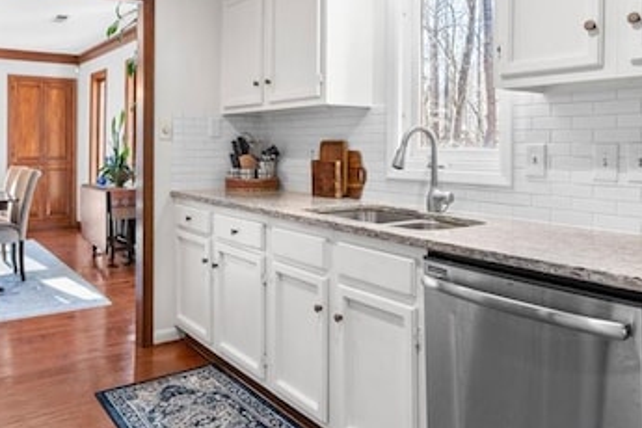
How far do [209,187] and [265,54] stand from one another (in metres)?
0.91

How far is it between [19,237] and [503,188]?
3.96 m

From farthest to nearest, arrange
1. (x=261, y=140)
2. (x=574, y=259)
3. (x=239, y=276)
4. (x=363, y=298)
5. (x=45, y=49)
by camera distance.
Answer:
(x=45, y=49)
(x=261, y=140)
(x=239, y=276)
(x=363, y=298)
(x=574, y=259)

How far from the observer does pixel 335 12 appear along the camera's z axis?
2676mm

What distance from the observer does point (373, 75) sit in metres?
2.81

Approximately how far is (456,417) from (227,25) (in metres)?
2.54

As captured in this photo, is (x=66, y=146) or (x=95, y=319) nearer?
(x=95, y=319)

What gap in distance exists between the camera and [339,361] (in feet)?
7.28

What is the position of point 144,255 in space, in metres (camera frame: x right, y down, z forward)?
(-1.02, 0.23, 3.30)

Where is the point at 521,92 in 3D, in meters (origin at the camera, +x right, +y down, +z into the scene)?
(0.72, -0.45, 2.13)

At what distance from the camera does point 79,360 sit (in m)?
3.15

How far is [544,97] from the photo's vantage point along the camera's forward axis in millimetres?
2106

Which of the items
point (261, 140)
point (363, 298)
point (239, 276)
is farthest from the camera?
point (261, 140)

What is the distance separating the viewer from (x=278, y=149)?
3491 mm

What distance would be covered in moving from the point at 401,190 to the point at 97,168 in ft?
18.8

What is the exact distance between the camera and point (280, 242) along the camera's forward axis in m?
2.47

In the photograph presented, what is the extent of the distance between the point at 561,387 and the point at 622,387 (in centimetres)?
15

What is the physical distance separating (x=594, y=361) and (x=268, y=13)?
2.31m

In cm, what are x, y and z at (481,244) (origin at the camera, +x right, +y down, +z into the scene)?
(44, 8, 169)

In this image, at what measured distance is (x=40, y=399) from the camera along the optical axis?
2689 millimetres

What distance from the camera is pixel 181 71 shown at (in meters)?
3.34

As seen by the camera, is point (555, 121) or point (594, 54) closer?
point (594, 54)

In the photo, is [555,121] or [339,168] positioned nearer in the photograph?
[555,121]
